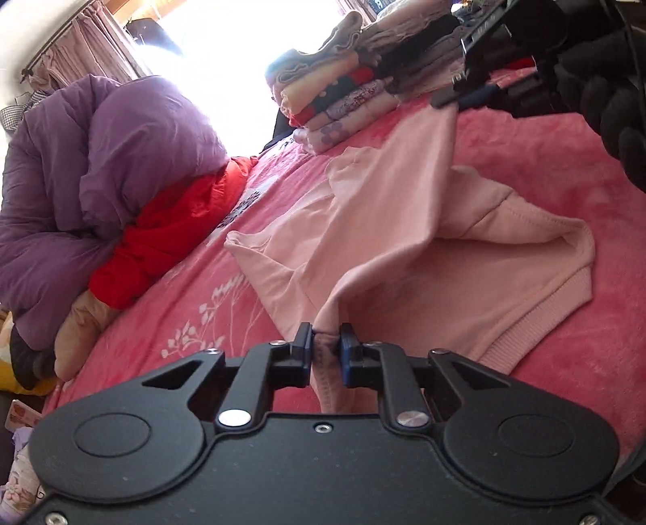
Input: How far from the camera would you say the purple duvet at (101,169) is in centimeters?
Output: 48.4 cm
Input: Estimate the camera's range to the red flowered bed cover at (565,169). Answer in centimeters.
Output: 18.9 cm
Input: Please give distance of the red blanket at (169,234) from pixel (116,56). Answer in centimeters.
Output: 195.2 cm
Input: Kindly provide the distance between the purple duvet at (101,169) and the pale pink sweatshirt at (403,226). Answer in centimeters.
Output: 62.8 cm
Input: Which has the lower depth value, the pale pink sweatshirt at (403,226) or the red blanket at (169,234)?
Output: the pale pink sweatshirt
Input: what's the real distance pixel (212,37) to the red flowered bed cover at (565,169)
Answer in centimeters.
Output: 320.3 cm
